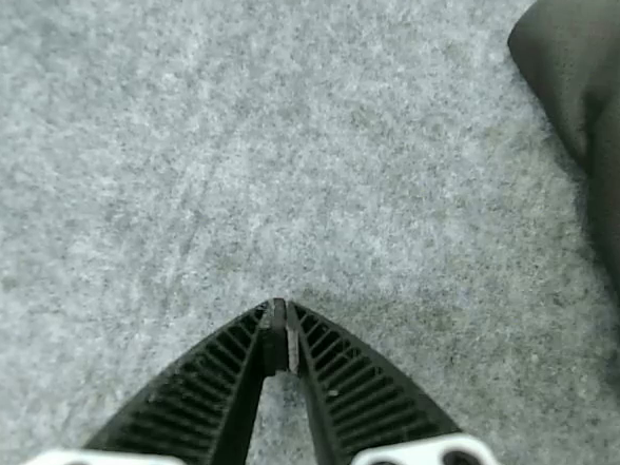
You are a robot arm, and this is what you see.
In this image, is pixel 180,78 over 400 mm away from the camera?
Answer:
no
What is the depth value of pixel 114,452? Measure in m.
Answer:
That's 0.079 m.
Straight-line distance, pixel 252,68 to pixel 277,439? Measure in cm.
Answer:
It's about 12.1 cm.
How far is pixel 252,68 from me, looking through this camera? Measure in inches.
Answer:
Its depth is about 6.3 in.
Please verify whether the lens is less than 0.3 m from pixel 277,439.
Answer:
yes
